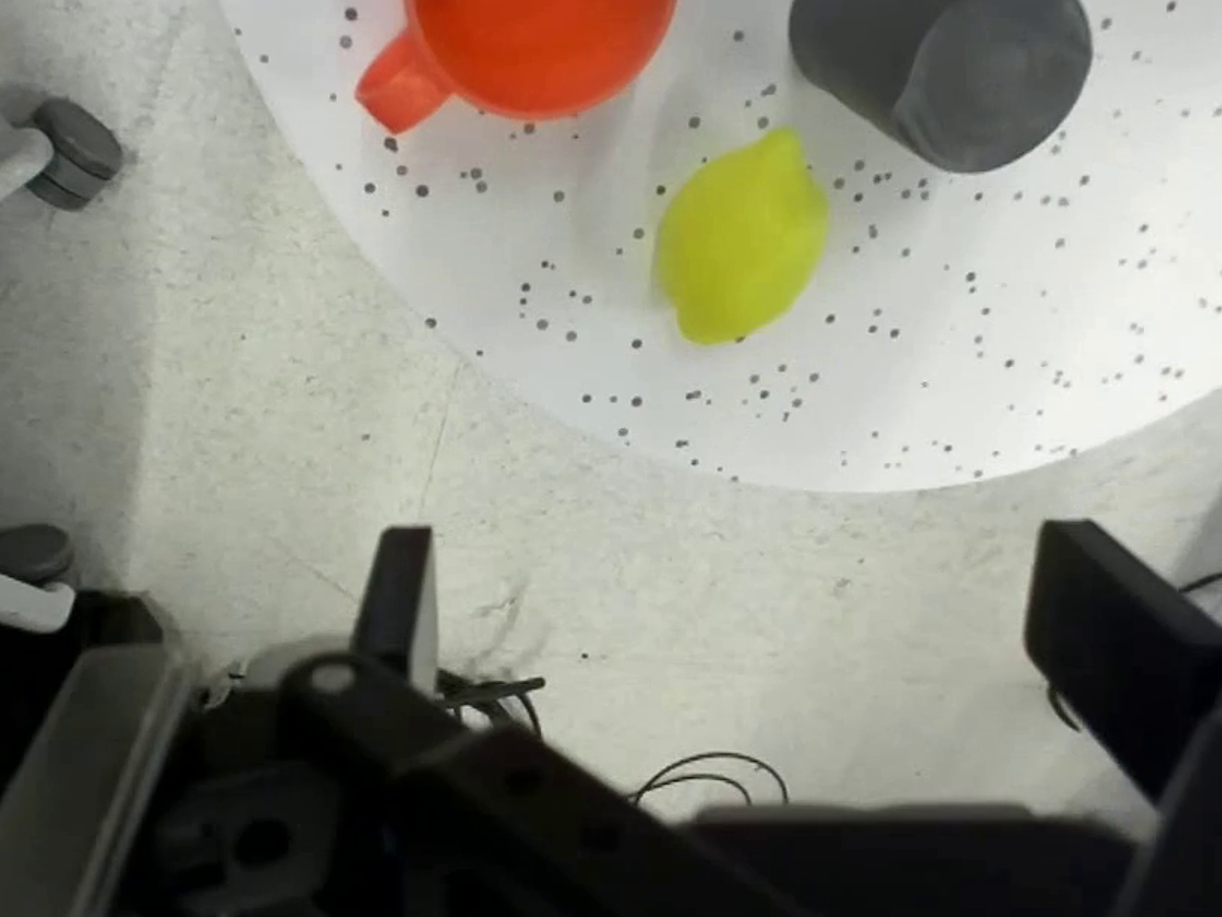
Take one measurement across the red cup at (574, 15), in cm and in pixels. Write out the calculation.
Real size: about 5.6 cm
Edge pixels: (408, 15), (671, 15)
Size in the image = 671 - 408 = 263 px
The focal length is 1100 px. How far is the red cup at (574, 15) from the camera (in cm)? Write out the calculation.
Distance = focal length * real size / size in the image = 1100 * 5.6 / 263 = 23.4 cm
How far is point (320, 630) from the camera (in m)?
1.009
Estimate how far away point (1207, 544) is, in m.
1.212
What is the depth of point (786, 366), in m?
0.329
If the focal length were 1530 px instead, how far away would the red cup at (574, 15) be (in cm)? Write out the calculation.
Distance = focal length * real size / size in the image = 1530 * 5.6 / 263 = 32.6 cm
